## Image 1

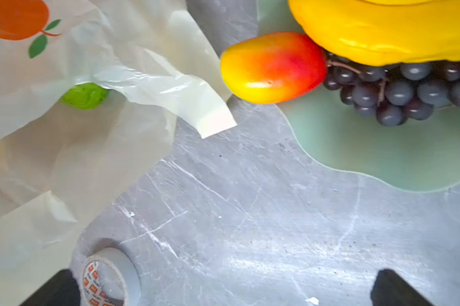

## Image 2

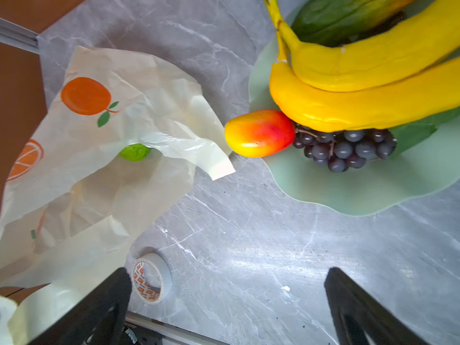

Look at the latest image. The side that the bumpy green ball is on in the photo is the left.
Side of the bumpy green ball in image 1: left.
